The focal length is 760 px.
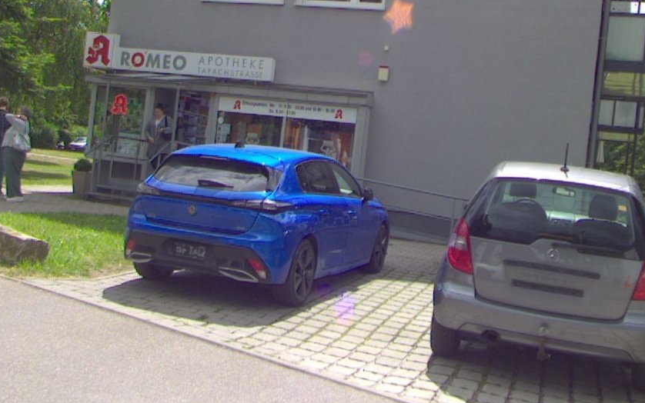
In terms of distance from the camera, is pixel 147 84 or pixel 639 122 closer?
pixel 147 84

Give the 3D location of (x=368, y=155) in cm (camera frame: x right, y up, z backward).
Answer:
(100, 96, -1646)

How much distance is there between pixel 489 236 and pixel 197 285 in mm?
3326

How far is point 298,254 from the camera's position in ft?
23.4

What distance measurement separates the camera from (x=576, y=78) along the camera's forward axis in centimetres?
1514

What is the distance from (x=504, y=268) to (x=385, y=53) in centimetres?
1141

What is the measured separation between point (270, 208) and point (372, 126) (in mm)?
9838

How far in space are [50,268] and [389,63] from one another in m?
10.1

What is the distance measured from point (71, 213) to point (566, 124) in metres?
9.53

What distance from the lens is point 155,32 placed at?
59.5 feet

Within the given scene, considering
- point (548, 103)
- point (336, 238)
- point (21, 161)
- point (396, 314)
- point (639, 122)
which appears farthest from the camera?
point (639, 122)

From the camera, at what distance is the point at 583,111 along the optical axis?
15.1 metres

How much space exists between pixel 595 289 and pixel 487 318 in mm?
778

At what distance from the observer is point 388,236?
33.1 feet

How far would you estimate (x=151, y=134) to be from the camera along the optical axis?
17.0m

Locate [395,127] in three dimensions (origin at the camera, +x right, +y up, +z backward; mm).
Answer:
(1573, 1544, -16302)

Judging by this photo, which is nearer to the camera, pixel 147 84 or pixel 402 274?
pixel 402 274

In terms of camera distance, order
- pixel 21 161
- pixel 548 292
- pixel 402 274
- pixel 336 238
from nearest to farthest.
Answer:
pixel 548 292 → pixel 336 238 → pixel 402 274 → pixel 21 161

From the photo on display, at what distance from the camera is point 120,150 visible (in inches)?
726

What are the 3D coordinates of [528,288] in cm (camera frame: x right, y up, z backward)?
(151, -61, -555)

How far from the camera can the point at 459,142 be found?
1587cm

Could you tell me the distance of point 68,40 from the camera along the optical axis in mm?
23524

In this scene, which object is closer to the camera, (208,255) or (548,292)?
(548,292)
